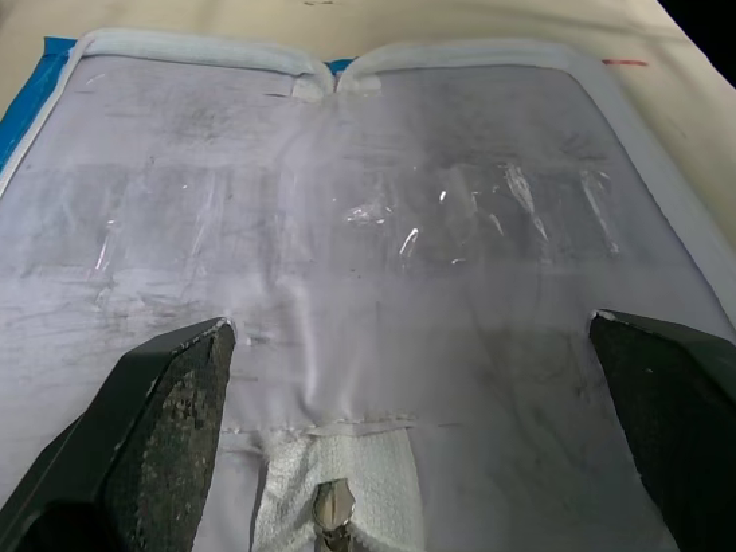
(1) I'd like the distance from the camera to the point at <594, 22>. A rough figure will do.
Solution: 24 centimeters
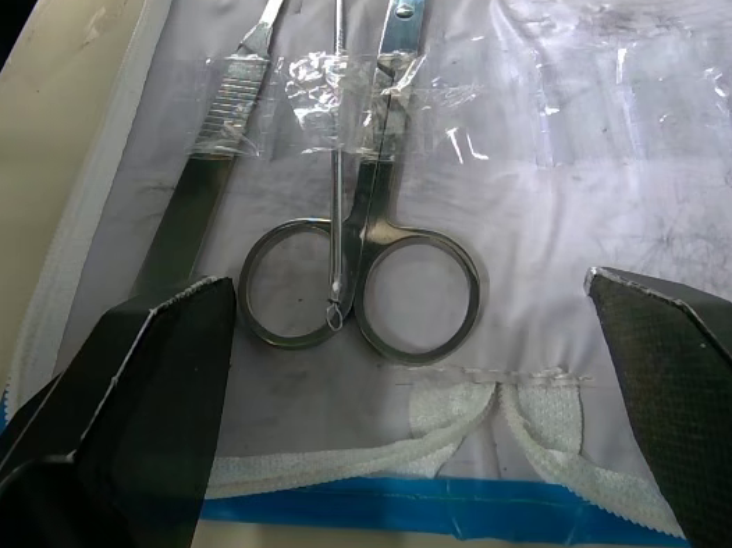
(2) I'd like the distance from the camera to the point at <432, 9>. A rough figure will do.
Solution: 14 centimeters
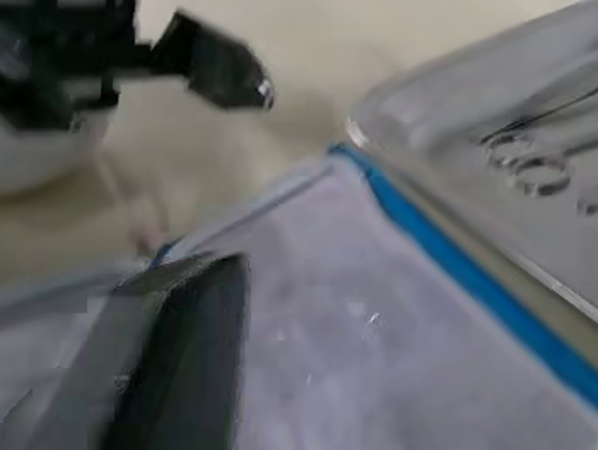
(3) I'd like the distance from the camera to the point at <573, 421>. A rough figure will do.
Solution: 18 centimeters
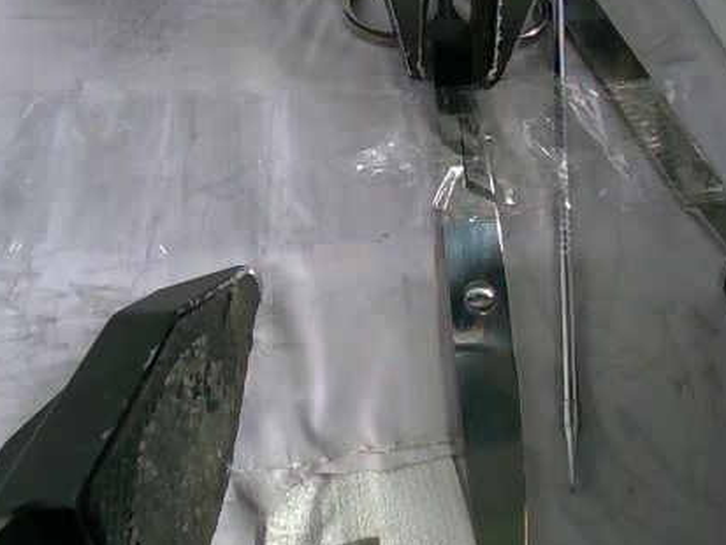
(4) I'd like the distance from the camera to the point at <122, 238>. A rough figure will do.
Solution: 12 centimeters
